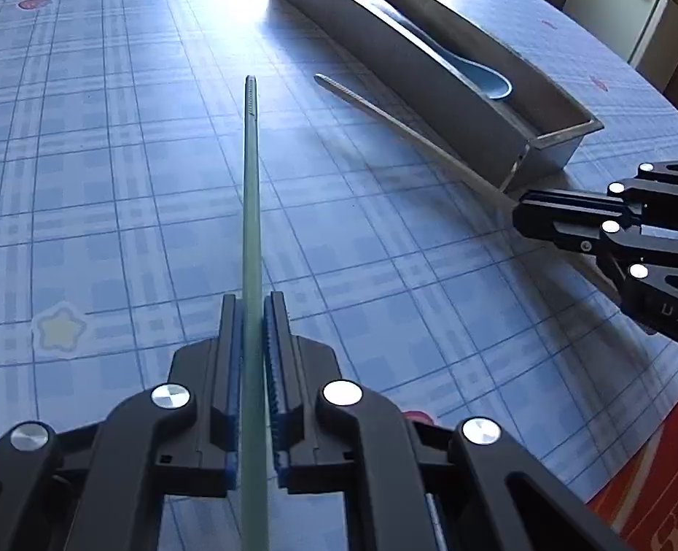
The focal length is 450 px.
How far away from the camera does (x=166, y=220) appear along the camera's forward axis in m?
0.17

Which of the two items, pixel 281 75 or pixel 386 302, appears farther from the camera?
pixel 281 75

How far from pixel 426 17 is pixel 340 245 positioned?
0.796ft

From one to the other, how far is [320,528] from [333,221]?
0.12 meters

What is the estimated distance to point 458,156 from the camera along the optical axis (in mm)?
244

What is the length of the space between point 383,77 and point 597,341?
0.20 meters

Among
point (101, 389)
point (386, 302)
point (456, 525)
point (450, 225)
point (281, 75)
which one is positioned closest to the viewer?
point (456, 525)

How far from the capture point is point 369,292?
0.17 meters

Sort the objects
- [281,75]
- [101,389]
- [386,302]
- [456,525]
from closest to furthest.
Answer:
[456,525] < [101,389] < [386,302] < [281,75]

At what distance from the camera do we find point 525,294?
7.66 inches

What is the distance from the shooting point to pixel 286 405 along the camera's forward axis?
0.08m

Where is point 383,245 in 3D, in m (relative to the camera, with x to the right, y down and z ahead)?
(0.019, -0.012, 0.188)

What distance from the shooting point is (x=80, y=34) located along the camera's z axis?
0.23 meters

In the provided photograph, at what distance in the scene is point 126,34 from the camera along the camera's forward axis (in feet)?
0.78

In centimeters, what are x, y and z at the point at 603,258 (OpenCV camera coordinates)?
(11.2, -0.2, 16.6)

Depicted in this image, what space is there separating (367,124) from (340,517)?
193mm

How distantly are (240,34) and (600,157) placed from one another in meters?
0.29

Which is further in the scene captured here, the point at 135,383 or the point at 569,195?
the point at 569,195

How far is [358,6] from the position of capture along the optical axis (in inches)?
10.03

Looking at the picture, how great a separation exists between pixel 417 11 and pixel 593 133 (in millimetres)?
181

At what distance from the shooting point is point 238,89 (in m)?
0.23

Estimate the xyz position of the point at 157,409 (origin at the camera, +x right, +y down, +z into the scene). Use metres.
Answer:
(-0.031, 0.025, 0.074)
